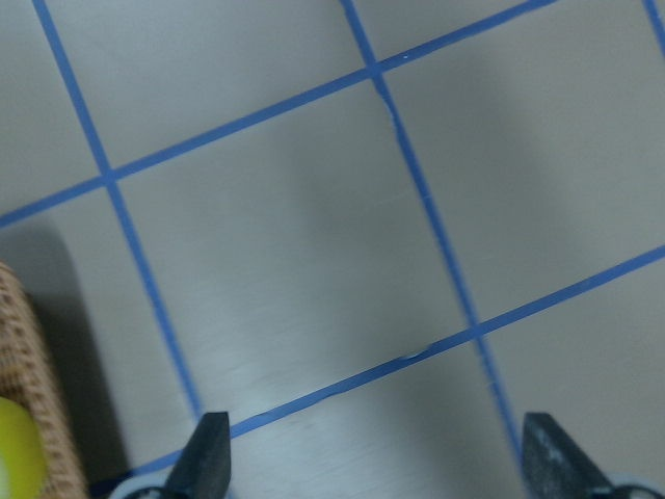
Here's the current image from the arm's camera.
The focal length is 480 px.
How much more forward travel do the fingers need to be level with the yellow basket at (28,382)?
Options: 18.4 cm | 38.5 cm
18.4 cm
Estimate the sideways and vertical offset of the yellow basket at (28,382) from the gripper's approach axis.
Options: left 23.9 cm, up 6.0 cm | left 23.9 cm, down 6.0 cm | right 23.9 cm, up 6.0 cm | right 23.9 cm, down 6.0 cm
left 23.9 cm, down 6.0 cm
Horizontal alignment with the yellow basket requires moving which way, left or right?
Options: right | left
left
